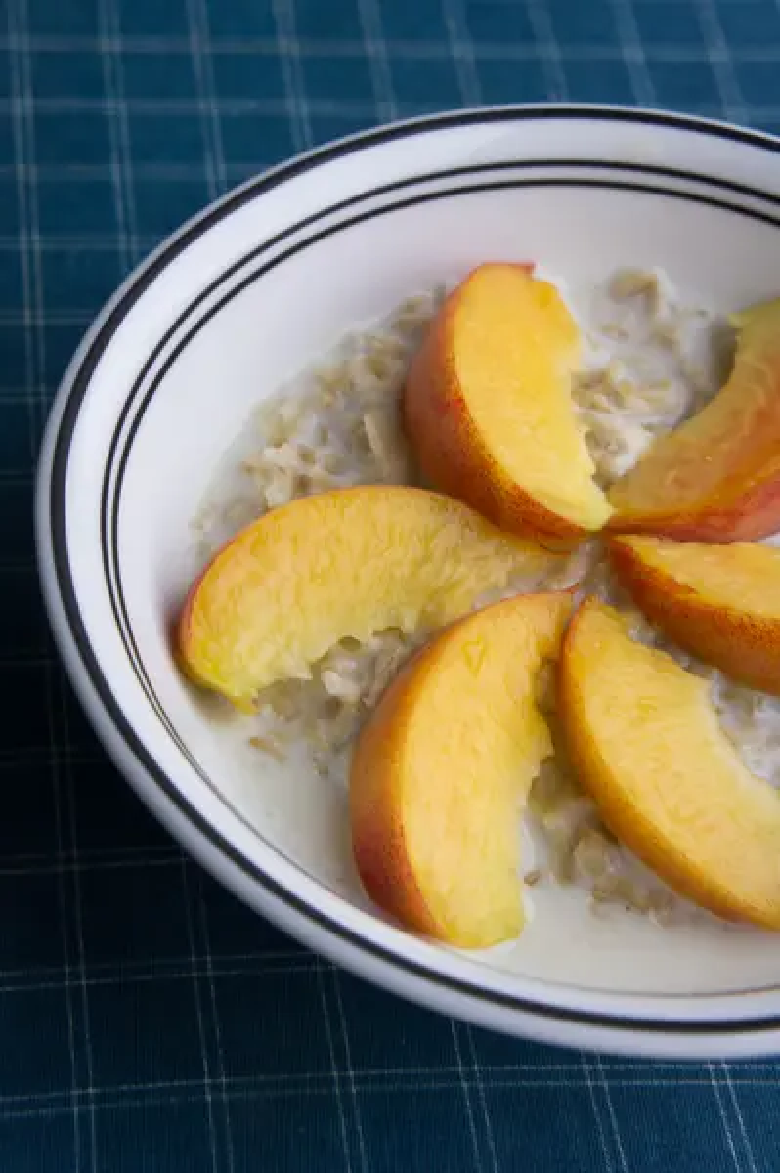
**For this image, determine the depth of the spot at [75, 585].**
0.338 m

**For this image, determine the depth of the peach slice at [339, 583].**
0.370 m

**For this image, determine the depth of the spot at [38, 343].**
0.424 m

